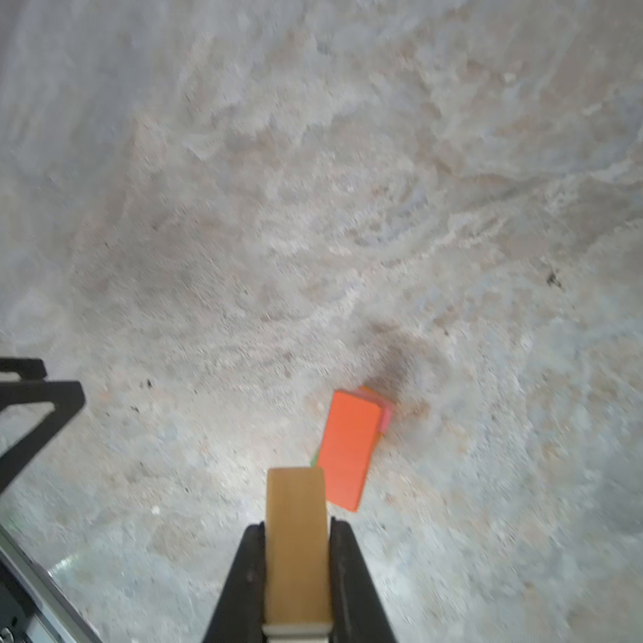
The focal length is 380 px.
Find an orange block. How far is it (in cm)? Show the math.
Location: (349, 456)
Opposite edges: (322, 444), (370, 456)
Size in pixels = sqrt((370 - 322)^2 + (456 - 444)^2) = 49 px
Real size: about 2.9 cm
Depth = focal length * real size / size in pixels = 380 * 2.9 / 49 = 22.5 cm
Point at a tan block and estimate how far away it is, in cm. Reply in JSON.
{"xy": [296, 492], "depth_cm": 8.6}
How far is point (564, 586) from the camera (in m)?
0.234
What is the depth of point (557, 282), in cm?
24.4
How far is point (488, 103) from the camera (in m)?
0.263
